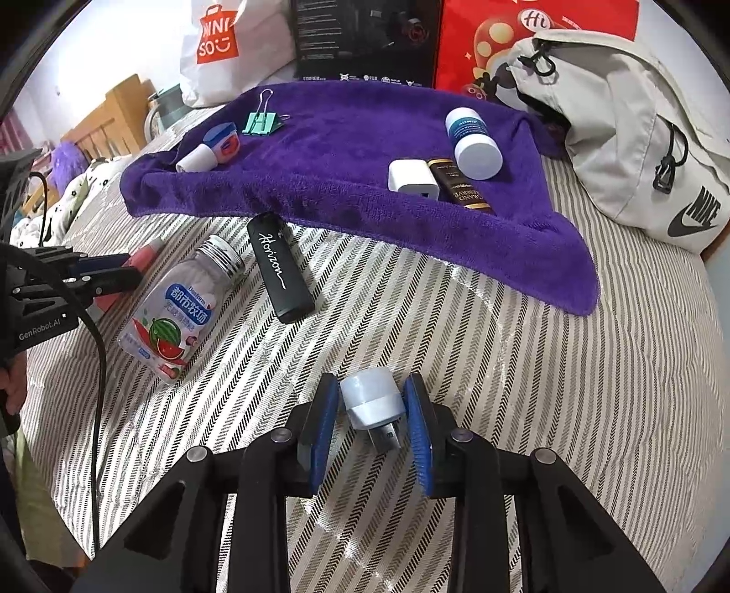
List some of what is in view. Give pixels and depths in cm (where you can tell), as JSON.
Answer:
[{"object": "small white USB night light", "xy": [372, 399], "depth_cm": 10.2}, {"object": "white charger", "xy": [413, 178], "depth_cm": 15.1}, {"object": "dark gold-trimmed tube", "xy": [461, 192], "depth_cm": 16.9}, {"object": "striped bedspread", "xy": [502, 365], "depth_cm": 12.9}, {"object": "blue-and-white bottle", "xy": [472, 141], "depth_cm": 16.6}, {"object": "clear candy bottle", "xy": [182, 310]}]

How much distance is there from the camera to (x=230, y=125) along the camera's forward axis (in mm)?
197

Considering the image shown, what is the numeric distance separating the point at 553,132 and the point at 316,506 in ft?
1.197

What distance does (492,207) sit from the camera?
0.176 m

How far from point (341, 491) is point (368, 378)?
0.172 ft

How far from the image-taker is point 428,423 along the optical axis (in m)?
0.085

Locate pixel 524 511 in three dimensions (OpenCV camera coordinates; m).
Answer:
(0.042, 0.055, 0.053)

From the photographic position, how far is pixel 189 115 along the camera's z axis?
1.104 feet

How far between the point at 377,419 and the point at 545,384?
92 millimetres

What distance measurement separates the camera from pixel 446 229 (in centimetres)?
13.6

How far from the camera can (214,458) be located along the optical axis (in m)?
0.067

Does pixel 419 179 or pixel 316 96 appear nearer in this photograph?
pixel 419 179

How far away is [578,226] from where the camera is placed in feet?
0.588

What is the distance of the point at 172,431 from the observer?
110mm

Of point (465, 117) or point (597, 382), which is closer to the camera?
point (597, 382)

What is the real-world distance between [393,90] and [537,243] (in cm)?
24.0

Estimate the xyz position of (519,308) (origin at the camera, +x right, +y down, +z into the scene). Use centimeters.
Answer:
(8.4, -0.1, 14.3)

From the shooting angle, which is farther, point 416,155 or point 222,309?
point 416,155
